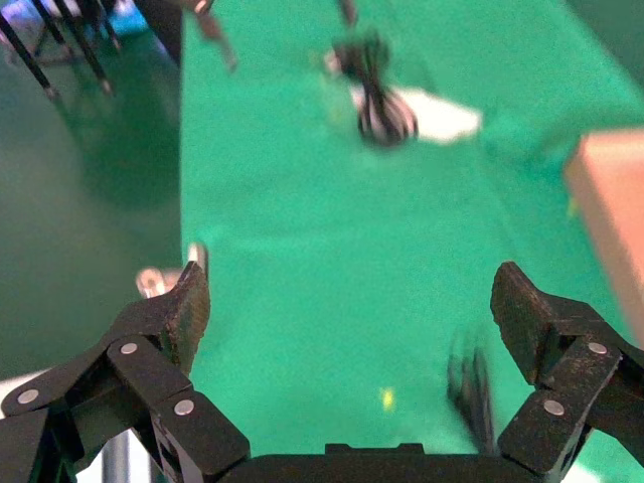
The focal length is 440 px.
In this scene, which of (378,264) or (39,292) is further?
(39,292)

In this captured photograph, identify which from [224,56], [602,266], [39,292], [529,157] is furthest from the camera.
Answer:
[39,292]

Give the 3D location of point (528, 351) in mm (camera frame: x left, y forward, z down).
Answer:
(-57, 121, 31)

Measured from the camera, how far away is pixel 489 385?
0.376 meters

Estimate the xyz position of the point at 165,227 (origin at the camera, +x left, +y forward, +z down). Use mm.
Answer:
(476, 1330, -41)

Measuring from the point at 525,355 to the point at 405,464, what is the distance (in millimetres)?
71

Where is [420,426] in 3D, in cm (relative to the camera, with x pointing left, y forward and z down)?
(-8.1, 35.9, 15.2)

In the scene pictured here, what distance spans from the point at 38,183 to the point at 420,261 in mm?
1429

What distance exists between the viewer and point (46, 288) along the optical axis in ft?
3.979

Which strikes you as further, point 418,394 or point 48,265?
point 48,265

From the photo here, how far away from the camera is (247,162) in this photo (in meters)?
0.518

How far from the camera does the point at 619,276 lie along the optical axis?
0.411m

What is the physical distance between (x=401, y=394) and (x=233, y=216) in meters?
0.249

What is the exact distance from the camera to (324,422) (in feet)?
1.183

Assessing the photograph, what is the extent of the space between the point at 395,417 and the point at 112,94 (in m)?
1.714

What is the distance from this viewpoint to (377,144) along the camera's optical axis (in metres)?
0.537

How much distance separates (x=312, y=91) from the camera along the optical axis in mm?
591

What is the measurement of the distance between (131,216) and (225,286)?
1.053m

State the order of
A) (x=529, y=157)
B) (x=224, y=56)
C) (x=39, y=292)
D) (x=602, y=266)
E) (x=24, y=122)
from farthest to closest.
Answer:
(x=24, y=122), (x=39, y=292), (x=224, y=56), (x=529, y=157), (x=602, y=266)

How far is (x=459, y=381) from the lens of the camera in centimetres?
37.8

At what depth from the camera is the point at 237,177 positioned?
504 mm

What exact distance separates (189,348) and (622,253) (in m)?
0.424

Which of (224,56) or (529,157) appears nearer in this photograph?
(529,157)
